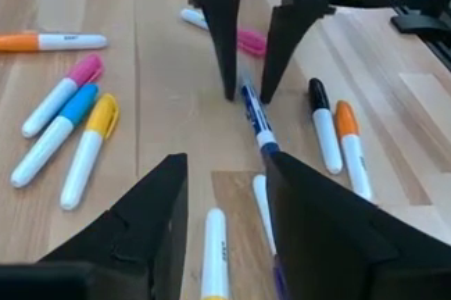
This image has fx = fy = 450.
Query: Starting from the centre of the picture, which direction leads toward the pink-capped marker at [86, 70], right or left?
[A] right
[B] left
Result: B
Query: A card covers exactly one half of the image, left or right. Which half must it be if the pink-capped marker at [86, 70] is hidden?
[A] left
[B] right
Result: A
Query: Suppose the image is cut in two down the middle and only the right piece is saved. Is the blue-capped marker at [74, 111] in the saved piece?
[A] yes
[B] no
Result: B
